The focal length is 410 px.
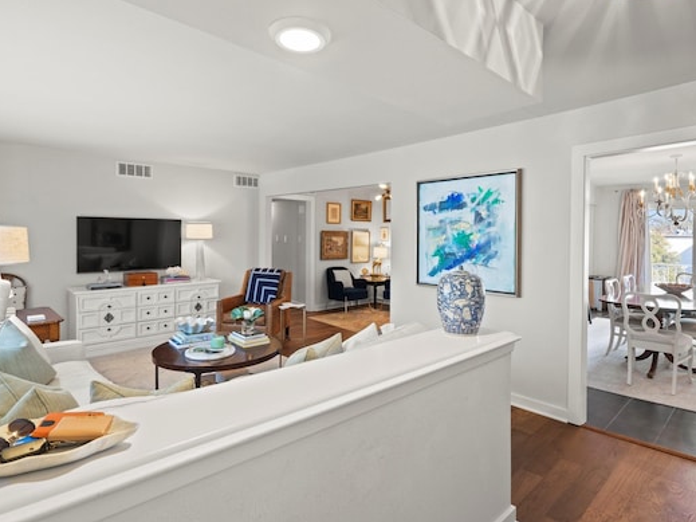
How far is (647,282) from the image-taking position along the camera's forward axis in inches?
280

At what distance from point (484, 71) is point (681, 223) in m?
7.26

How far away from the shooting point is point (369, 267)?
8441 mm

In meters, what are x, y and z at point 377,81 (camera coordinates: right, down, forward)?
(0.13, -0.75, 1.68)

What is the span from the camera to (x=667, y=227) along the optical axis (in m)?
6.98

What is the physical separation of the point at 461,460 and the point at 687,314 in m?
4.63

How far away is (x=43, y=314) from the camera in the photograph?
12.6 ft

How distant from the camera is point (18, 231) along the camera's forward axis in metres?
2.97

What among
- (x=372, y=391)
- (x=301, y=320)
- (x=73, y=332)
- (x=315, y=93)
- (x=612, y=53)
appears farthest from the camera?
(x=301, y=320)

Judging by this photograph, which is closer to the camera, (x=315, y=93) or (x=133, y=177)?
(x=315, y=93)

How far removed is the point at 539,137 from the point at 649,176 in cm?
457

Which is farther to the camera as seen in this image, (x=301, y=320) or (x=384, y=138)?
(x=301, y=320)

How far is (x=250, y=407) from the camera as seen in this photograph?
3.43 ft

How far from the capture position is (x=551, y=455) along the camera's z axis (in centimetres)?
262

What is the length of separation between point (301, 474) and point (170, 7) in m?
1.37

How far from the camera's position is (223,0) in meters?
1.16

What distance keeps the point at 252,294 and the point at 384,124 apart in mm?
2942

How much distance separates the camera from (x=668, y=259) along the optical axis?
7.03 metres

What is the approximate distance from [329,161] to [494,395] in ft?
13.0

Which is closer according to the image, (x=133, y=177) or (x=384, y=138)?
(x=384, y=138)

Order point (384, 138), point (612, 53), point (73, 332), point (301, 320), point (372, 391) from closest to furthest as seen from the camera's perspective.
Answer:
point (372, 391) → point (612, 53) → point (384, 138) → point (73, 332) → point (301, 320)

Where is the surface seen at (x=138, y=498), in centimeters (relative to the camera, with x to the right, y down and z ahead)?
(-40, 45, 80)

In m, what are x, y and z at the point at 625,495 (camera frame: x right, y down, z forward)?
(1.53, 1.29, 2.22)
